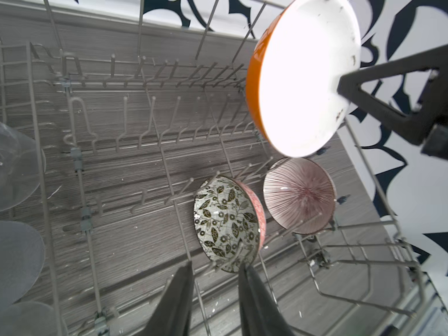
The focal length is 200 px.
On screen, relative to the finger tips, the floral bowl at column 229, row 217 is higher.
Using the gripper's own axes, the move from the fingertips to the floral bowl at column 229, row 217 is 1 inch right, 5 inches down and 7 inches forward.
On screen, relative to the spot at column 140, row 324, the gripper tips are higher.
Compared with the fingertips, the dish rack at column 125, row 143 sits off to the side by 6 inches left.
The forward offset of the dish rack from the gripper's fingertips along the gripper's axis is 9 inches.
